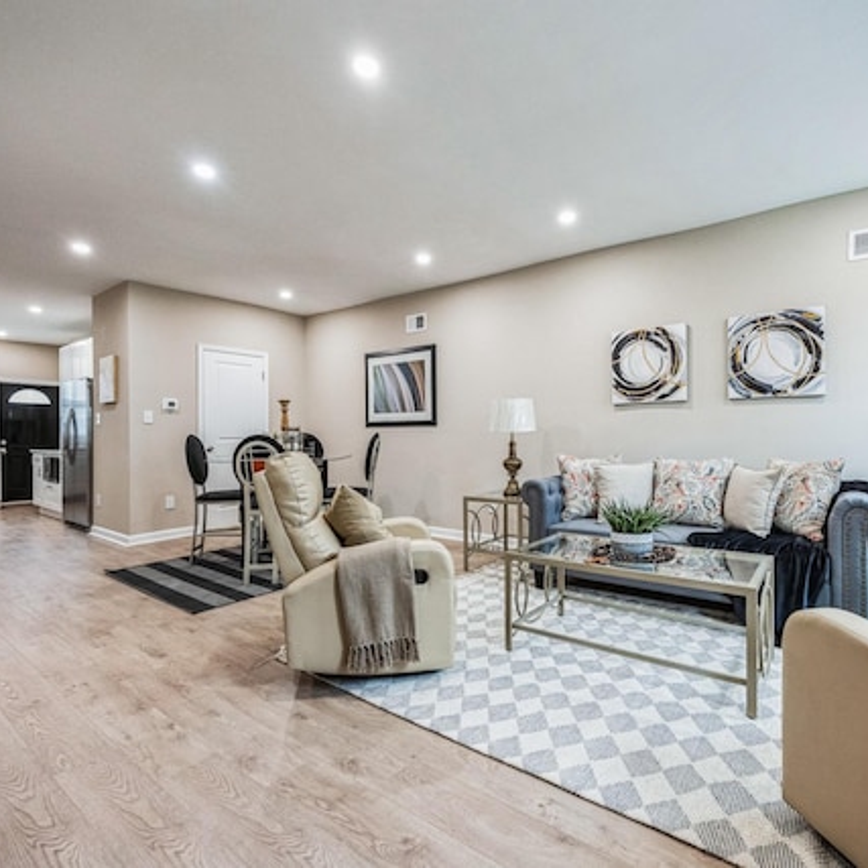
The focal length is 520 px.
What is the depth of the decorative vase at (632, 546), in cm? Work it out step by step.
Endpoints: (610, 546), (654, 546)
True size ~ 21.1 cm
Apparent size = 654 - 610 = 44 px
Depth = focal length * true size / apparent size = 520 * 21.1 / 44 = 249.4 cm
